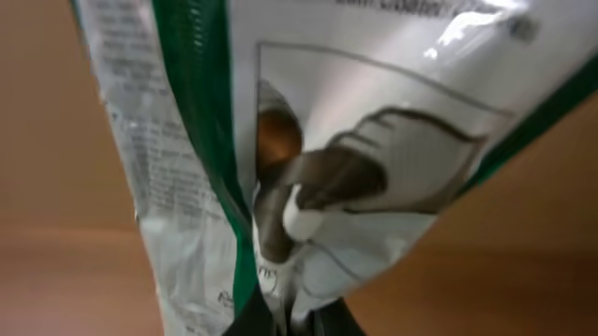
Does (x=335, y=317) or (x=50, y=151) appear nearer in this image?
(x=335, y=317)

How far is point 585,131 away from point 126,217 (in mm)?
814

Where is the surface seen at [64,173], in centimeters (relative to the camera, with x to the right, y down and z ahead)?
(-40.1, 1.1, 52.0)

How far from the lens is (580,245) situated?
0.628 metres

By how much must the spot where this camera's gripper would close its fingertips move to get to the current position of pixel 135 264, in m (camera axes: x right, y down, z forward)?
(-0.288, 0.141, 0.446)

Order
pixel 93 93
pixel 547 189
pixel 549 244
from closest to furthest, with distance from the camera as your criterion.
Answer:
pixel 93 93, pixel 547 189, pixel 549 244

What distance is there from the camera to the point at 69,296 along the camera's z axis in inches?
18.97

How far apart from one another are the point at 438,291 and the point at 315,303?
57.0 cm

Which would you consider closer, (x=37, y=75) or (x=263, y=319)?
(x=263, y=319)

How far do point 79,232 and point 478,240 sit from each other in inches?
31.51

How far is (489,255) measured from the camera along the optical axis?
0.619m

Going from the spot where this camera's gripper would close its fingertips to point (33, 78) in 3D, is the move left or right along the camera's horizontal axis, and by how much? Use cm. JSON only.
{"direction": "left", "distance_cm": 37.6}

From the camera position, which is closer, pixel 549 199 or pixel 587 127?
pixel 587 127

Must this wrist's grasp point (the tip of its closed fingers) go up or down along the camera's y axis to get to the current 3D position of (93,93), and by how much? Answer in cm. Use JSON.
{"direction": "up", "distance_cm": 14.2}

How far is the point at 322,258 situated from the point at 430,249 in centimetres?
63.3

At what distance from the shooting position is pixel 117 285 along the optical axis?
1.652ft

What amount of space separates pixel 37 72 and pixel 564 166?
2.781 ft

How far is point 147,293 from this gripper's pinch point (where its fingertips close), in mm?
502

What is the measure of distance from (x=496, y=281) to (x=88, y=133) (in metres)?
0.764

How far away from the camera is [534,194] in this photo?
0.554 m

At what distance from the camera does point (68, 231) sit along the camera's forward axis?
0.592m

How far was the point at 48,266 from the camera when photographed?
524 mm

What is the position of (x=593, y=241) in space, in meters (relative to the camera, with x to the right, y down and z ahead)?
(0.617, 0.154, 0.624)

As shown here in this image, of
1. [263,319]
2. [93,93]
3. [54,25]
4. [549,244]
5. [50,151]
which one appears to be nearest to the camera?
[263,319]

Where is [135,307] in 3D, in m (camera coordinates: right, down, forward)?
(-0.255, 0.223, 0.475)

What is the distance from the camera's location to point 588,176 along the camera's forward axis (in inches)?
21.02

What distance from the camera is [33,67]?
1.380 ft
